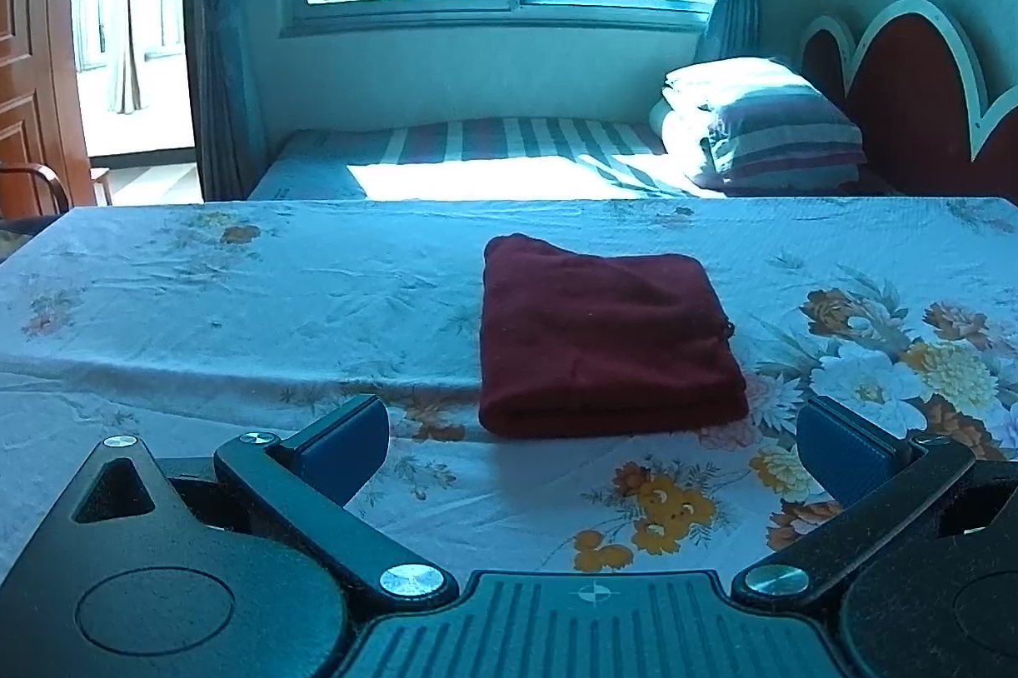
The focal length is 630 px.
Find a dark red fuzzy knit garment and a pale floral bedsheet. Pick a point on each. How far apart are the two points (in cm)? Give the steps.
Dark red fuzzy knit garment: at (587, 346), depth: about 54.9 cm
Pale floral bedsheet: at (185, 331), depth: about 57.6 cm
Difference in the image plane: about 44.3 cm
Depth difference = 57.6 - 54.9 = 2.7 cm
Distance = sqrt(difference in the image plane^2 + depth difference^2) = sqrt(44.3^2 + 2.7^2) = 44.4 cm
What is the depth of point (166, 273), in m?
0.676
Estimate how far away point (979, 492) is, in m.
0.079
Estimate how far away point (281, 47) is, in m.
2.026
